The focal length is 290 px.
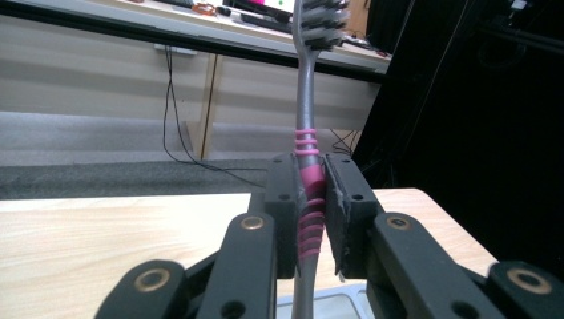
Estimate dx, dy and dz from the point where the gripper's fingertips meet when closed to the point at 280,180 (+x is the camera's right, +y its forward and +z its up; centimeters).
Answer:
(-1.0, -2.5, 0.1)

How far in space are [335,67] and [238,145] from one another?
86.1cm

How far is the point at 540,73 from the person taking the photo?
1010 mm

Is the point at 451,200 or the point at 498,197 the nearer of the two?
the point at 498,197

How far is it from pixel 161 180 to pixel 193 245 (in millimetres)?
1117

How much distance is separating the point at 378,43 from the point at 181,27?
143.0 centimetres

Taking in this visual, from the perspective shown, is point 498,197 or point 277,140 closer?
point 498,197

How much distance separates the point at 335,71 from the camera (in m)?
1.151

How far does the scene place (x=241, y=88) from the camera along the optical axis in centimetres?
145.1

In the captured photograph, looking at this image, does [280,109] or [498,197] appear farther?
[280,109]

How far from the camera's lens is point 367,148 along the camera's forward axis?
5.082ft

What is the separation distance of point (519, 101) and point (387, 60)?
2.377ft

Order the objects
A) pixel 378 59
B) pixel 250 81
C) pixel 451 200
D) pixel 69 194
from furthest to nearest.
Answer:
1. pixel 378 59
2. pixel 250 81
3. pixel 451 200
4. pixel 69 194

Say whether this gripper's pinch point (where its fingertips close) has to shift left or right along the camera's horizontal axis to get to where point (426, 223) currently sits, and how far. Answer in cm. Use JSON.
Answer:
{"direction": "right", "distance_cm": 26.4}

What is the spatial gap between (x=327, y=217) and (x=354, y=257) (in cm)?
1.7

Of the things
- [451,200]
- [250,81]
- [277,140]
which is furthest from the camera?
[277,140]

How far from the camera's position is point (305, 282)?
3.77 inches

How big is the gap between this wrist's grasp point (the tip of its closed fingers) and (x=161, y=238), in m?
0.317

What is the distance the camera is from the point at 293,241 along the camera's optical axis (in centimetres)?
8.0

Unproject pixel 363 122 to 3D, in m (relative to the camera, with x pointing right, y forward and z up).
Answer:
(0.537, 1.904, 0.243)

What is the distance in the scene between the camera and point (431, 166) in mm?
1342

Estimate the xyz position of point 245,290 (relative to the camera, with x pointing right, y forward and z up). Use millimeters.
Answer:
(-7, 51, -23)

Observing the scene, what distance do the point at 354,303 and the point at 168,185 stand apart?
50.67 inches

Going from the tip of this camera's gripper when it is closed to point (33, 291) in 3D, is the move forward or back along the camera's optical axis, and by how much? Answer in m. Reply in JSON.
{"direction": "forward", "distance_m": 0.167}

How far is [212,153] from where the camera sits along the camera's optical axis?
167.3 cm

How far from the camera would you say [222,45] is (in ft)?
3.042

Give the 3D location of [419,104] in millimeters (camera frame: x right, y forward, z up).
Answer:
(630, 1319, 254)
